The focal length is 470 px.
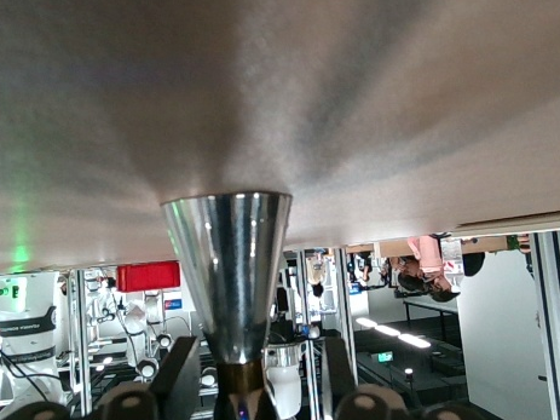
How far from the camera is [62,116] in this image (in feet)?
0.201

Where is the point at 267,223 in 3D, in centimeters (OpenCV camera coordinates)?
(-0.3, 0.4, 13.5)

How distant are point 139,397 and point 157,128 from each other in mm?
79

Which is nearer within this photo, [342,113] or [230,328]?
[342,113]

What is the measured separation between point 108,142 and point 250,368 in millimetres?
88

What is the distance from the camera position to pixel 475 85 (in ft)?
0.207

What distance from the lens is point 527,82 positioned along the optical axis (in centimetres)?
6.4

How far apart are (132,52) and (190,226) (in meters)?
0.090

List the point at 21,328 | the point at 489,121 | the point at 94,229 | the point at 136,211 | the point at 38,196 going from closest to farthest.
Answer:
the point at 489,121
the point at 38,196
the point at 136,211
the point at 94,229
the point at 21,328

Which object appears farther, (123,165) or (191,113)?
(123,165)

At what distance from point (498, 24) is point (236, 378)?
120mm

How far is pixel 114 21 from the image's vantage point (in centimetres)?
3.9

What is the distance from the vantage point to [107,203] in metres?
0.145

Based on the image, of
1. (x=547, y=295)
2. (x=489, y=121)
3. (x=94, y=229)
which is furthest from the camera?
(x=547, y=295)

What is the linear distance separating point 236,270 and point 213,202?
0.020 metres

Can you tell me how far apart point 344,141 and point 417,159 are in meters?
0.034

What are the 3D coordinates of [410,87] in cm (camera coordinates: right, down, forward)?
(1.7, -1.6, 6.2)

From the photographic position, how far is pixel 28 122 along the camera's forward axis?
63 millimetres

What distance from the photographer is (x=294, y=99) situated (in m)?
0.063

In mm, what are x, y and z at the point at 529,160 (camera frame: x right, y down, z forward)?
(73, -15, 136)

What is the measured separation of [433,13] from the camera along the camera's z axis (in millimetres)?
43

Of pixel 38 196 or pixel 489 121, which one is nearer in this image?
pixel 489 121

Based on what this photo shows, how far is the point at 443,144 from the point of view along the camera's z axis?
100mm
